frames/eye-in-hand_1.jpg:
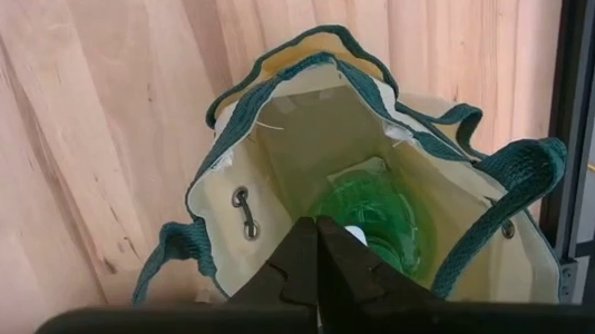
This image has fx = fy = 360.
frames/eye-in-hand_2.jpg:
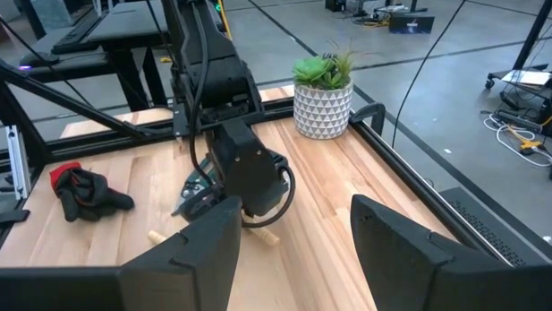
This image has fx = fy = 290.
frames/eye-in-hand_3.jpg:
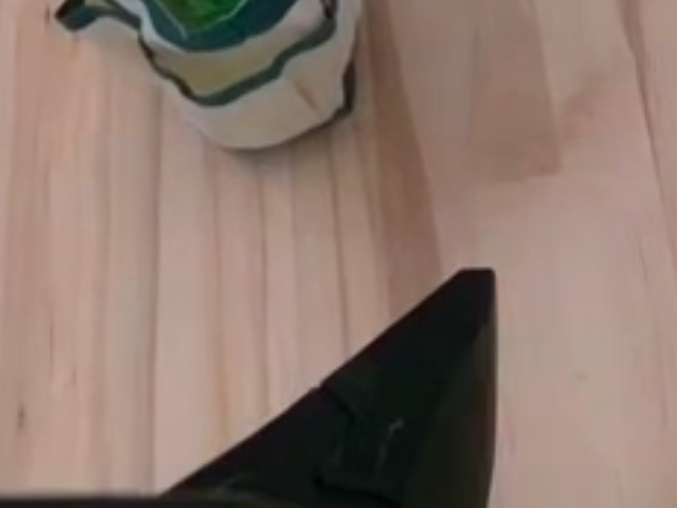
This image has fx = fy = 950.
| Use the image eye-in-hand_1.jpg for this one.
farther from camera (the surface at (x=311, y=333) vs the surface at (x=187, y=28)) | surface at (x=187, y=28) |
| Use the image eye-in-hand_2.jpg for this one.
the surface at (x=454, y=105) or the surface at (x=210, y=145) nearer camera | surface at (x=210, y=145) |
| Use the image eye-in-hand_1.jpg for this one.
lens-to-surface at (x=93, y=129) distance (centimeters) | 24.7 |
